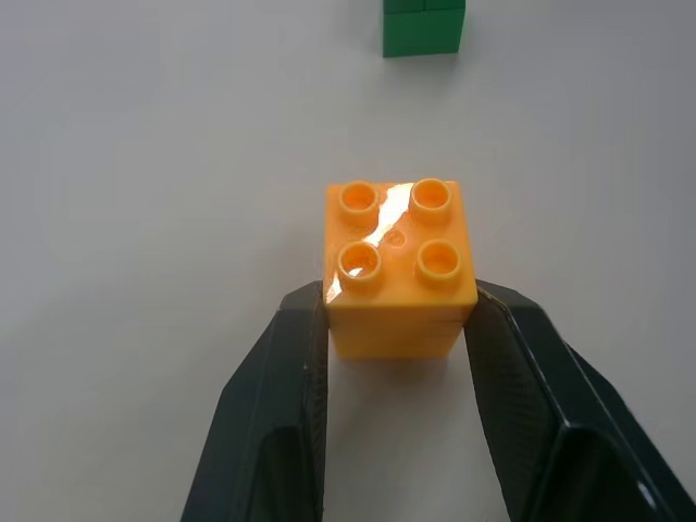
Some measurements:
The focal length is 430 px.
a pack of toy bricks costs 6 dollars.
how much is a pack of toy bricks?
a pack costs 6 dollars.

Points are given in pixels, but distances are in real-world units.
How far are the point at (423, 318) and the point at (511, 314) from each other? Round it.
Straight line: 2 cm.

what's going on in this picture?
a gripper is holding a yellow-orange toy brick above a pale surface, with part of a green block at the top edge.

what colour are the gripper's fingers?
the gripper's fingers are black.

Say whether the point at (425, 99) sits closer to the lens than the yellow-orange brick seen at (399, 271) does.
no

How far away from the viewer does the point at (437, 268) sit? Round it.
It's roughly 9 cm from the lens.

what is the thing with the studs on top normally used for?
building toy structures

